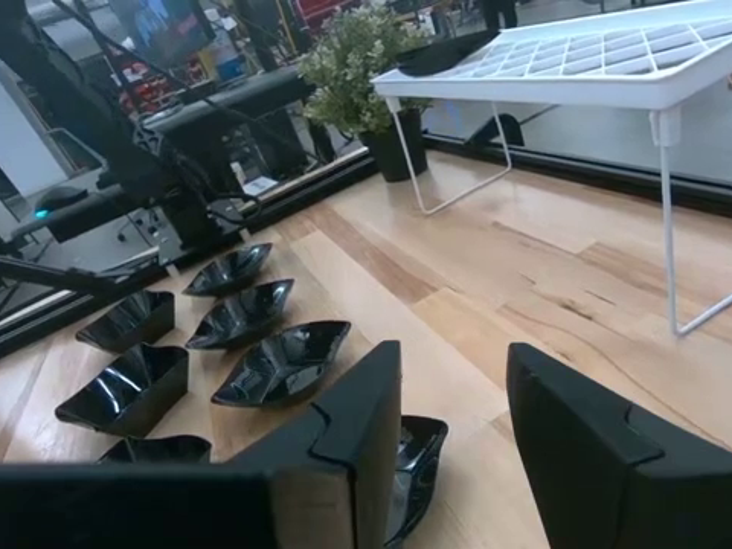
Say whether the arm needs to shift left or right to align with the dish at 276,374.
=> left
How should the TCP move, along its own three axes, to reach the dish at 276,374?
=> 10.6 centimetres left, then 13.8 centimetres down, then 21.6 centimetres forward
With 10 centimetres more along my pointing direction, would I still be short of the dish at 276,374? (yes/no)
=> yes
